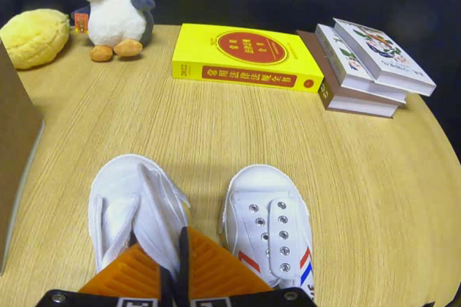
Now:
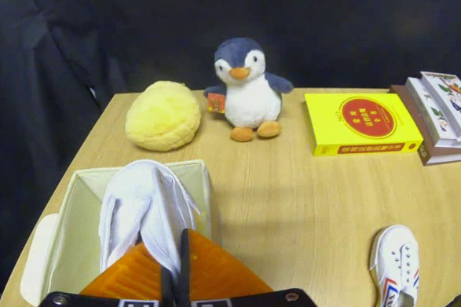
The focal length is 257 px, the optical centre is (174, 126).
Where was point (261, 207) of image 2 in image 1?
[88, 122]
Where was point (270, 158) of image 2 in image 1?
[122, 77]
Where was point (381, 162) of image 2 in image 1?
[261, 95]
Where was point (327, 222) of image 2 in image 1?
[164, 146]
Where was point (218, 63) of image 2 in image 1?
out of view
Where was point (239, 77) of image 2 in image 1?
out of view
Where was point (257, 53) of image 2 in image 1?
out of view
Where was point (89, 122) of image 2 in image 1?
out of view
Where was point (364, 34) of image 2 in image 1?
out of view
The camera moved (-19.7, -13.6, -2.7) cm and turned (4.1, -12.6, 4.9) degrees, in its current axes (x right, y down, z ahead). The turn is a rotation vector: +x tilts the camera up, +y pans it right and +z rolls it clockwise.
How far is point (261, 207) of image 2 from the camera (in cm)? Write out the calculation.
In image 1: (88, 122)
Lens distortion: too large to triangulate
Depth by eye ≈ 41.8 cm
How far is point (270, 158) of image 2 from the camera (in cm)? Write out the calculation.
In image 1: (122, 77)
Lens distortion: too large to triangulate
Depth by eye ≈ 49.5 cm
